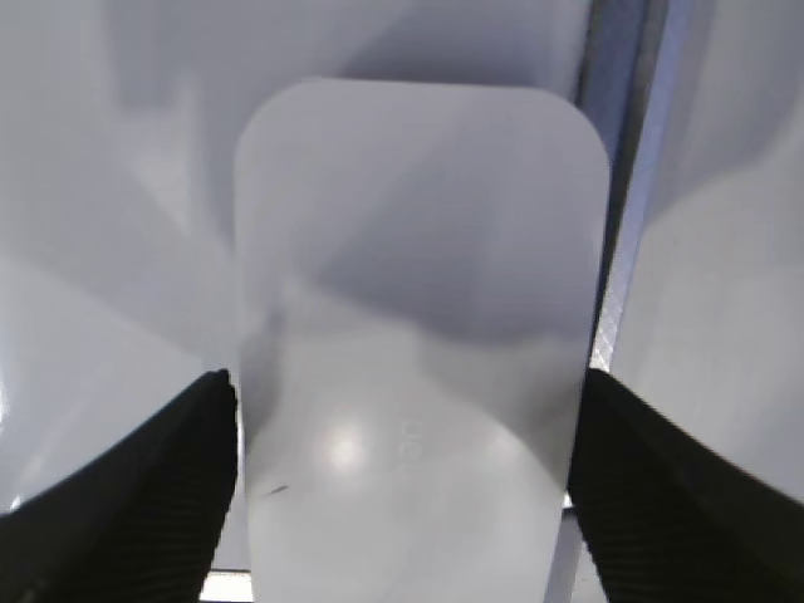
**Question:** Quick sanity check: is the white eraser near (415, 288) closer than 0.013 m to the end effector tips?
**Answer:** No.

